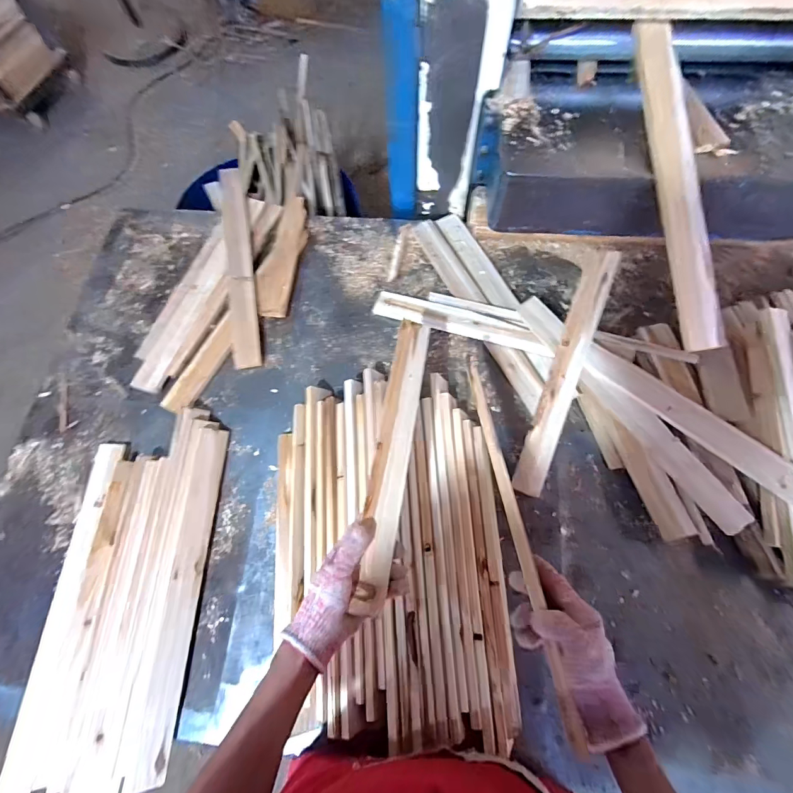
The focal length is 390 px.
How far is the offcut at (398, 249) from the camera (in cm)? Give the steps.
Edges: (407, 223), (389, 282)
Actual size: about 13.8 cm
Size in pixels = sqrt((407 - 389)^2 + (282 - 223)^2) = 62 px
Depth = focal length * actual size / size in pixels = 390 * 13.8 / 62 = 86.8 cm
